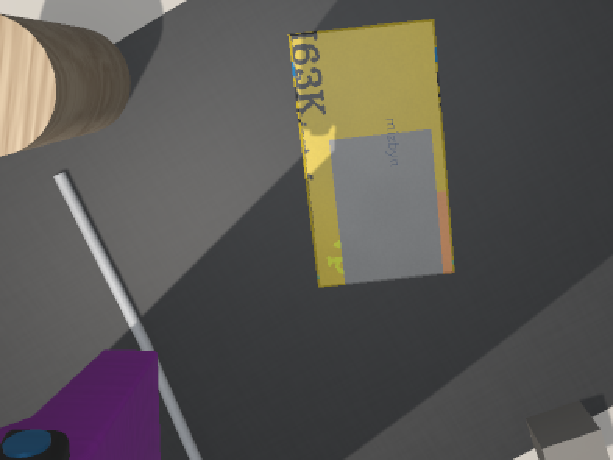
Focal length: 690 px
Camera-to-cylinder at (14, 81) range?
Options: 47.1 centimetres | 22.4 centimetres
22.4 centimetres
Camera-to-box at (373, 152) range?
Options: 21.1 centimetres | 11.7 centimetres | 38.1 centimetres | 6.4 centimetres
21.1 centimetres
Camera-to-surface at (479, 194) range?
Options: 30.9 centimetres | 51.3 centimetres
30.9 centimetres
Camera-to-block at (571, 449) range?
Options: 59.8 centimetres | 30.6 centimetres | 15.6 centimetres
30.6 centimetres
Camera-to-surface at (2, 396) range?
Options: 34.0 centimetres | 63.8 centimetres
34.0 centimetres
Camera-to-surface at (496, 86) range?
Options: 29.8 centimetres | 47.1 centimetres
29.8 centimetres
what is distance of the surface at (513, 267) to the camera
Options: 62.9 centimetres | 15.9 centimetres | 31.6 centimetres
31.6 centimetres
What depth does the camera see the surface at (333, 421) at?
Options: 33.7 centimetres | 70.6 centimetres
33.7 centimetres
